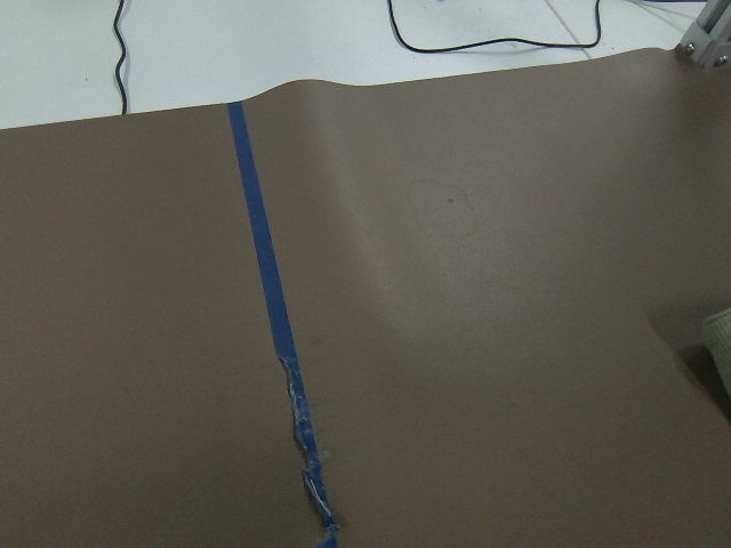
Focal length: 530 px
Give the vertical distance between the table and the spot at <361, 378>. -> Its height is 0 millimetres.
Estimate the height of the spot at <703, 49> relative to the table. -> Its height is 17 millimetres.
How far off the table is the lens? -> The camera is at 256 millimetres.
